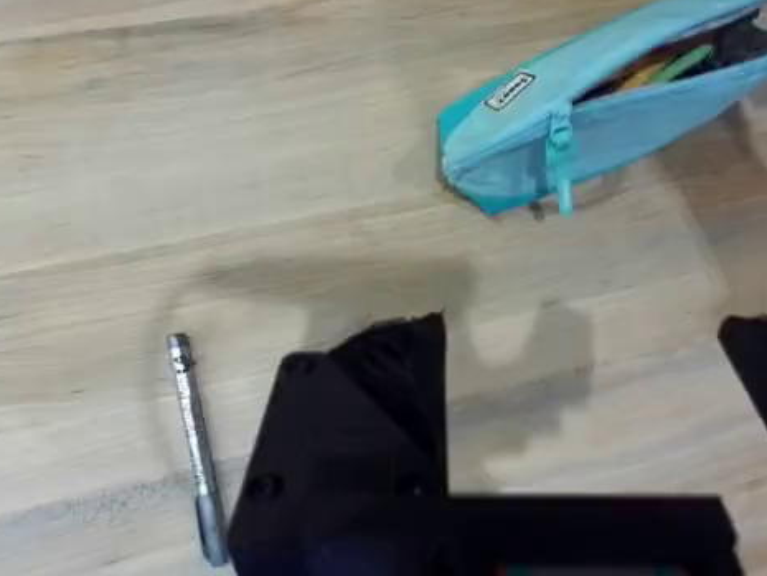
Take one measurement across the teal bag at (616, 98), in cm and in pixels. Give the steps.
Actual size ≈ 21.9 cm
Endpoints: (455, 187), (753, 24)
Apparent size = sqrt((753 - 455)^2 + (187 - 24)^2) = 340 px
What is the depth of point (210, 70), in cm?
37.9
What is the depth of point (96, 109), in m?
0.367
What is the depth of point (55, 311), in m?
0.359
